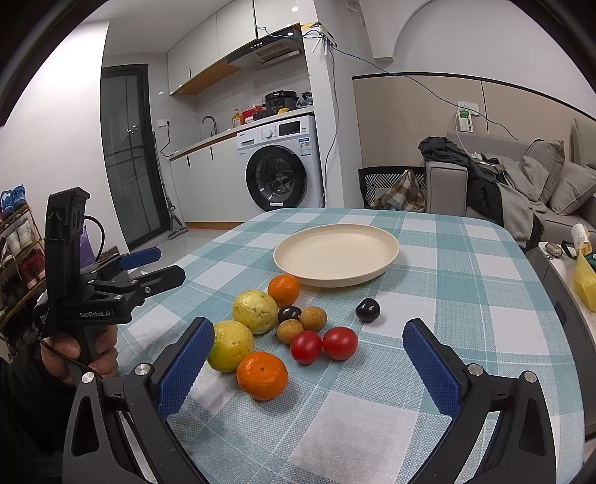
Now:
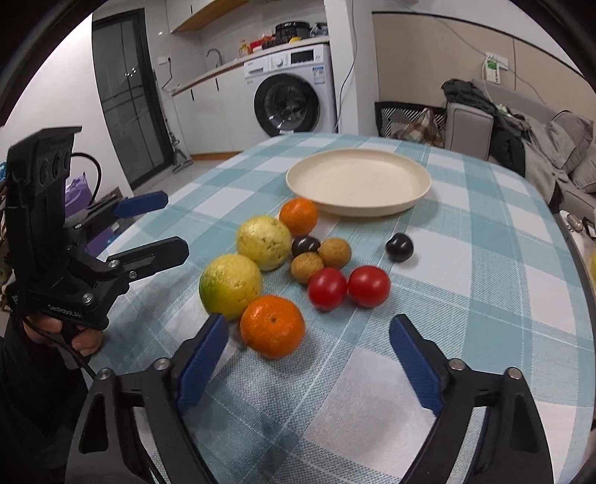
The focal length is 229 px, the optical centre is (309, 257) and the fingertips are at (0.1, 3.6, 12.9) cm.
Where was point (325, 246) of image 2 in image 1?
[304, 313]
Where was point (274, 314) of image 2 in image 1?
[263, 364]
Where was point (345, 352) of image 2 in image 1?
[321, 395]
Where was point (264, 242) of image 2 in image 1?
[255, 312]
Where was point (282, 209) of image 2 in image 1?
[270, 284]
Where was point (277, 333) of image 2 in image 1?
[264, 379]
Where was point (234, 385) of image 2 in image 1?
[231, 422]
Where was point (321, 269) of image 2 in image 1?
[301, 332]
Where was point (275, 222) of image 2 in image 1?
[264, 295]
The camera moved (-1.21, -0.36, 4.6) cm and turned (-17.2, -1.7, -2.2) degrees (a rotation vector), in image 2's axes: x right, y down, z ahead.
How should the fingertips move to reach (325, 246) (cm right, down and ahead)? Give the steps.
Match in image 1: (304, 313)
Lens distortion: small
Without the rotation = (304, 313) rotated by (17.2, 1.7, 2.2) degrees = (310, 243)
Shift in x = 310 - 325 = -15 px
Pixels from centre = 310 - 309 = 1 px
Depth = (focal length × move right - pixels from centre × move ahead) / shift = (229 × (-1.21) - 1 × 4.6) / (-15) = (-277.09 - 4.6) / (-15) = -281.69 / (-15) = 18.8 cm
Right of the camera = (x - centre x) × depth / focal length = (325 - 309) × 18.8 / 229 = 1.3 cm
Down from the camera = (y - centre y) × depth / focal length = (246 - 257) × 18.8 / 229 = -0.9 cm
Offset = (right, down, depth) - fingertips = (1.3, -0.9, 18.8) - (0.1, 3.6, 12.9) = (1.2, -4.5, 5.9) cm
Between the fingers? no
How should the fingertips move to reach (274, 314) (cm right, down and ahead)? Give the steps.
Match in image 1: (263, 364)
Lens distortion: too large to triangulate
Estimated depth ≈ 13.5 cm
Right of the camera = (x - centre x) × depth / focal length = (274 - 309) × 13.5 / 229 = -2.1 cm
Down from the camera = (y - centre y) × depth / focal length = (314 - 257) × 13.5 / 229 = 3.4 cm
Offset = (right, down, depth) - fingertips = (-2.1, 3.4, 13.5) - (0.1, 3.6, 12.9) = (-2.2, -0.2, 0.6) cm
Between the fingers? maybe
